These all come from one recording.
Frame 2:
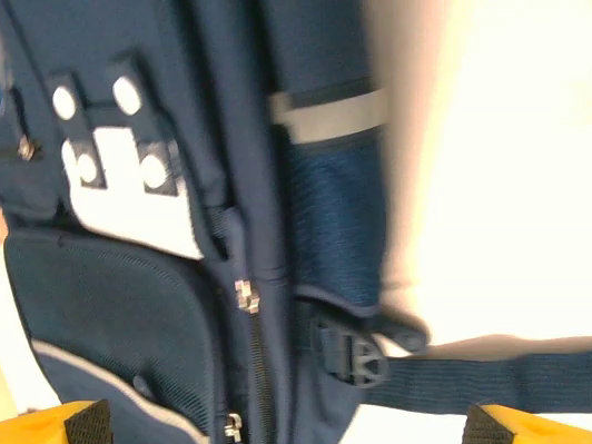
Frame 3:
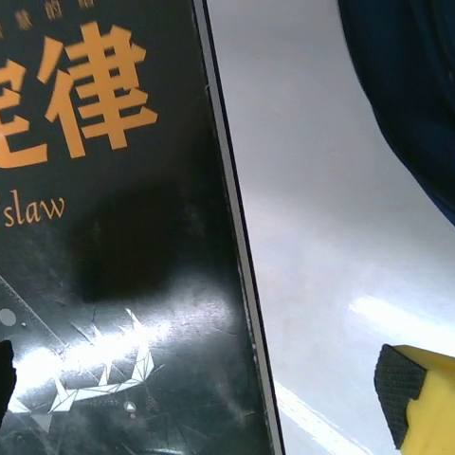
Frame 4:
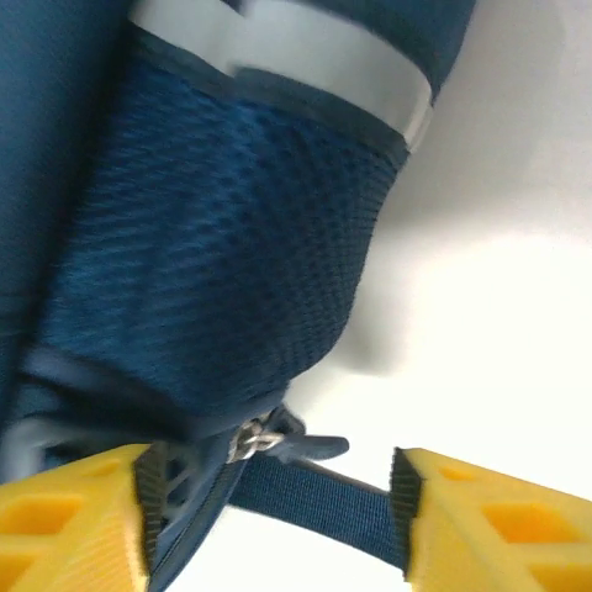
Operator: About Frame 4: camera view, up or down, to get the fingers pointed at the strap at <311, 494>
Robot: down
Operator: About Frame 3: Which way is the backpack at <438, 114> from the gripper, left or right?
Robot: right
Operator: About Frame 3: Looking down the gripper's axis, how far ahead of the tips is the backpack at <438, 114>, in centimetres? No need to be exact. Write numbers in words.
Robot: nine centimetres
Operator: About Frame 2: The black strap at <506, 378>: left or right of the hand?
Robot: right
